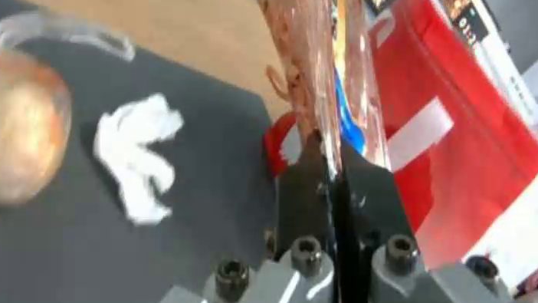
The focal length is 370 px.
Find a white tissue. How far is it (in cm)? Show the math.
Pixel: (139, 123)
Endpoints: (127, 215), (143, 100)
Size in the image = sqrt((143 - 127)**2 + (215 - 100)**2) = 116 px
True size ~ 12.1 cm
Depth = focal length * true size / size in the image = 370 * 12.1 / 116 = 38.6 cm
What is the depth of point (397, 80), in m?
0.327
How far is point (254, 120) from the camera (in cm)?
59.7
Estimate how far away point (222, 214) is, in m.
0.432
